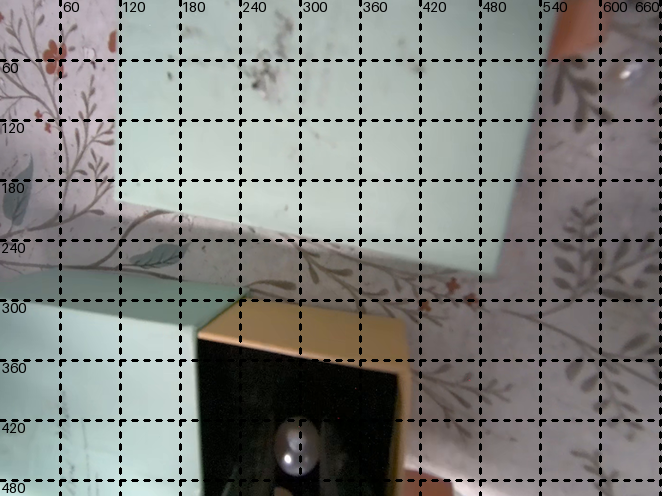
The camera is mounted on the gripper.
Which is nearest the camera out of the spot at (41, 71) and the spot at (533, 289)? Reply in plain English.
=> The spot at (533, 289) sits closer.
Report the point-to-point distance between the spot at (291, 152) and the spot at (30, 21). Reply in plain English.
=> Around 137 millimeters, point to point.
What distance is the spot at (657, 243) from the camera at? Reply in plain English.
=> It's roughly 89 millimeters from the lens.
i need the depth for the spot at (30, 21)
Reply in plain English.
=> It's roughly 117 millimeters from the lens.
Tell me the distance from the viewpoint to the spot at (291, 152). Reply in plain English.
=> It's 68 millimeters away.
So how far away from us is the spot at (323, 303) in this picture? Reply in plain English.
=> It's about 109 millimeters away.
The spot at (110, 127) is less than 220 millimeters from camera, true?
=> yes
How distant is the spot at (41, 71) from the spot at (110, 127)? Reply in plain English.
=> The distance is about 39 millimeters.
